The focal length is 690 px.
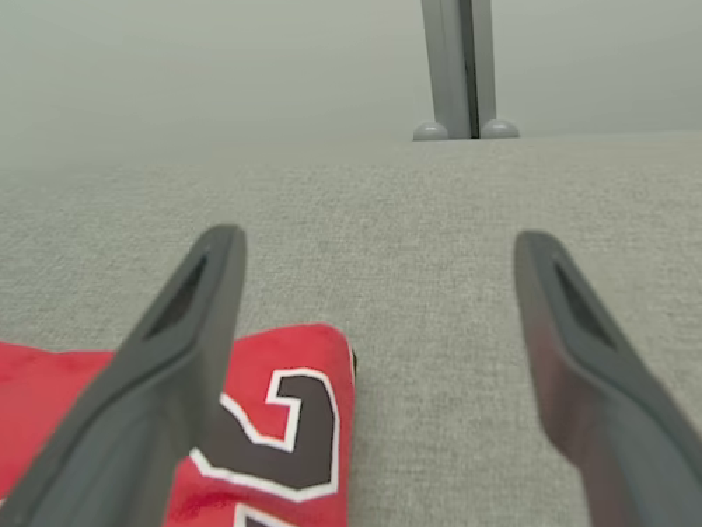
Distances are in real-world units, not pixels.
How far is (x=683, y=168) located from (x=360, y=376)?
204 mm

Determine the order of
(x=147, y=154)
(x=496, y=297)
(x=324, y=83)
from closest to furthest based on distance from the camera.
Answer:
(x=496, y=297) → (x=324, y=83) → (x=147, y=154)

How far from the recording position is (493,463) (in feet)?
0.670

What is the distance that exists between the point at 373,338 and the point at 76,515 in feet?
0.639

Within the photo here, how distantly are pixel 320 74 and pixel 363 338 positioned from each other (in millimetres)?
504

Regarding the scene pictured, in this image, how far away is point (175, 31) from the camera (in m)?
0.720

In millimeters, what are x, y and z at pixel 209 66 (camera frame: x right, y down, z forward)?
(-150, -213, 733)

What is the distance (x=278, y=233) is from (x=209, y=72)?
18.14 inches

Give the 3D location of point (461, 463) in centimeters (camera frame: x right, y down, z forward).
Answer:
(3.3, 5.9, 20.6)

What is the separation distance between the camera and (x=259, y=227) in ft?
1.127

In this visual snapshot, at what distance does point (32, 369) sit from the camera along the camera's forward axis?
253 millimetres

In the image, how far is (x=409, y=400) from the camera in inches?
9.06

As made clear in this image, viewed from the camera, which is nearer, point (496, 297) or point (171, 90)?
point (496, 297)

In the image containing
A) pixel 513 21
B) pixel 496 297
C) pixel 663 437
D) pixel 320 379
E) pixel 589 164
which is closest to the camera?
pixel 663 437

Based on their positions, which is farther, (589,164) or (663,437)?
(589,164)

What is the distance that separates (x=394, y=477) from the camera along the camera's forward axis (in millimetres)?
207

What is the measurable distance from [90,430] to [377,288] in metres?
0.213

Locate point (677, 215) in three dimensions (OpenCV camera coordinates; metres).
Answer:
(0.145, -0.021, 0.295)

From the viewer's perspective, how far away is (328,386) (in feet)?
0.672

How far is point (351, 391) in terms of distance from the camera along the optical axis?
215 mm

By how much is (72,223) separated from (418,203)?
19.3cm

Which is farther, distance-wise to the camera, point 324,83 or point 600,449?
point 324,83

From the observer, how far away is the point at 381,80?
69.6cm
